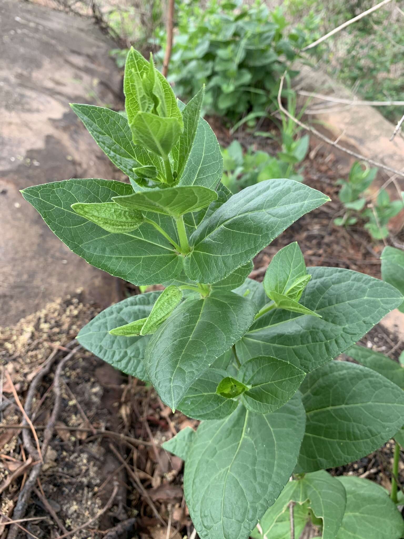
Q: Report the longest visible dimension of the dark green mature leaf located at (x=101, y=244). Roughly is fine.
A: 76 mm
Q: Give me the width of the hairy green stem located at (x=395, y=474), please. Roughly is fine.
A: 4 mm
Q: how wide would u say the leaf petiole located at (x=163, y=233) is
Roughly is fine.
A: 2 mm
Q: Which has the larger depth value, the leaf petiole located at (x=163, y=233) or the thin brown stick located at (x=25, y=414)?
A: the thin brown stick
